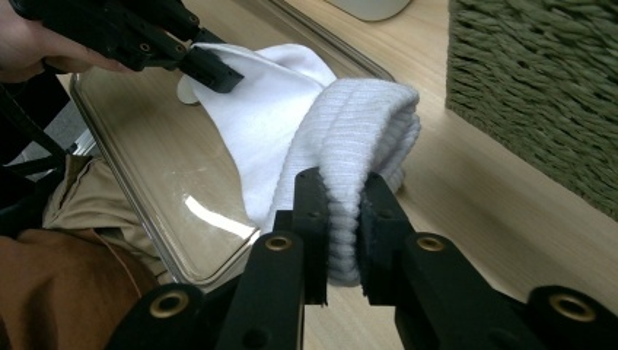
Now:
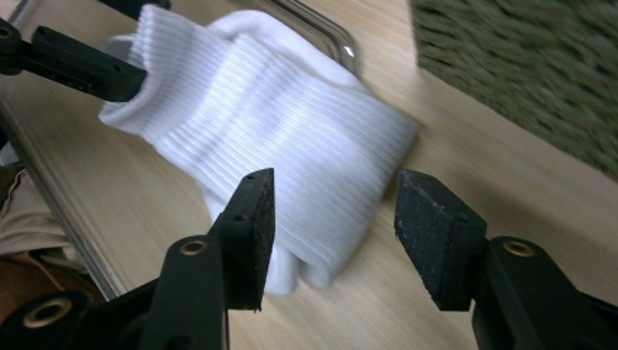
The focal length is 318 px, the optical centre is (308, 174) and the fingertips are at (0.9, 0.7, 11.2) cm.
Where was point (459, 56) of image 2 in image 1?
[480, 103]
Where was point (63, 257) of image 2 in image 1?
[121, 237]
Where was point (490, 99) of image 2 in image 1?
[501, 136]
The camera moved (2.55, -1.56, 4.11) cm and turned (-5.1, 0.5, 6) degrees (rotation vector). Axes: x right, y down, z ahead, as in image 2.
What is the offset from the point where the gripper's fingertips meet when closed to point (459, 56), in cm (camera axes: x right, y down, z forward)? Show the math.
In image 1: (480, 103)
Lens distortion: small
With the camera's turn undone = (480, 103) rotated by (5.1, -0.5, -6) degrees = (471, 55)
Parallax in x = 471 - 459 = 12 px
Pixels from centre = 471 - 308 = 163 px
Depth = (focal length * move right - pixels from centre * move ahead) / parallax = (318 * 2.55 - 163 * 4.11) / 12 = (810.9 - 669.93) / 12 = 140.97 / 12 = 11.7 cm
Right of the camera = (x - centre x) * depth / focal length = (459 - 308) * 11.7 / 318 = 5.6 cm
Down from the camera = (y - centre y) * depth / focal length = (56 - 174) * 11.7 / 318 = -4.3 cm
Offset = (right, down, depth) - fingertips = (5.6, -4.3, 11.7) - (0.9, 0.7, 11.2) = (4.7, -5.0, 0.5) cm
Is that point where the fingertips would close? no
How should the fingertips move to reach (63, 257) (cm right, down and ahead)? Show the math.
In image 1: (121, 237)
Lens distortion: small
With the camera's turn undone = (121, 237) rotated by (5.1, -0.5, -6) degrees = (126, 227)
Parallax in x = 126 - 63 = 63 px
Pixels from centre = 126 - 308 = -182 px
Depth = (focal length * move right - pixels from centre * move ahead) / parallax = (318 * 2.55 - (-182) * 4.11) / 63 = (810.9 - (-748.02)) / 63 = 1558.92 / 63 = 24.7 cm
Right of the camera: about -19.2 cm
Down from the camera: about 6.5 cm
Offset = (right, down, depth) - fingertips = (-19.2, 6.5, 24.7) - (0.9, 0.7, 11.2) = (-20.1, 5.8, 13.5) cm
Is that point where the fingertips would close? no
